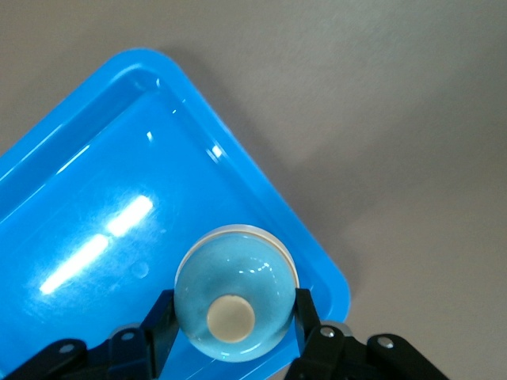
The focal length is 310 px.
Would a ruler show the light-blue bell at column 234, row 294 as wider than 3 centimetres? Return a boolean.
True
At what distance from the camera does the light-blue bell at column 234, row 294 appear (centimeters)?
12.8 centimetres
